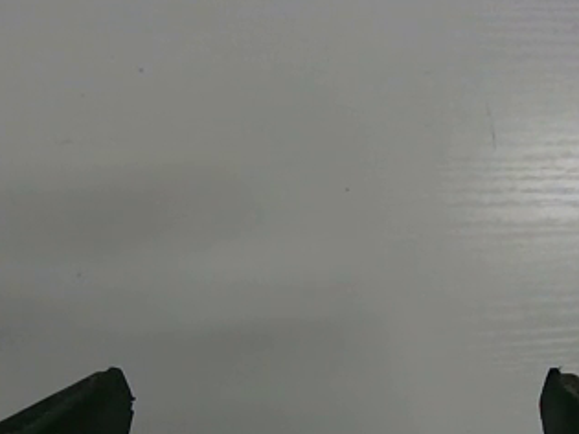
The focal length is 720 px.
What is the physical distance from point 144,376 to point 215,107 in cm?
10.6

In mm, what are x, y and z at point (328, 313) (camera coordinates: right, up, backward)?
(15, -37, -273)

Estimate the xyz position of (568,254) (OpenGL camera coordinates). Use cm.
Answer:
(10.6, -1.4, -26.3)

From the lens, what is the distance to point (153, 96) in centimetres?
28.0

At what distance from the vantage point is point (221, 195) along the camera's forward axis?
0.910 ft

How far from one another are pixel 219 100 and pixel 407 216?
0.268ft

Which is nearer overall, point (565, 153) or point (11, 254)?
point (565, 153)

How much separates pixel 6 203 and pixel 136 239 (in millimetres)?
51

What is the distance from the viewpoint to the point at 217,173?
27.7 centimetres

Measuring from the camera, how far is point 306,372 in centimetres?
27.4

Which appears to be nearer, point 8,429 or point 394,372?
point 8,429

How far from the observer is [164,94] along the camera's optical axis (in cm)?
27.9

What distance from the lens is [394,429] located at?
10.65 inches

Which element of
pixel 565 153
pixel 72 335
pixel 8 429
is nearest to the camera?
pixel 8 429

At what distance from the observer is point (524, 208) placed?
26.5cm

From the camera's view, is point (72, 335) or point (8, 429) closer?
point (8, 429)

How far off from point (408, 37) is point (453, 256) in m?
0.082

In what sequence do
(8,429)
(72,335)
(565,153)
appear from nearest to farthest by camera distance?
(8,429), (565,153), (72,335)

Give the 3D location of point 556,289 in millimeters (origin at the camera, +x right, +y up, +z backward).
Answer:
(101, -27, -264)

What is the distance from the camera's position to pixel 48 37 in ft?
0.931

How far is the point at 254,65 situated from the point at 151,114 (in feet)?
0.140

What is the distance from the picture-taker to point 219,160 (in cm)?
27.7

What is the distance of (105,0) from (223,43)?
0.046 m
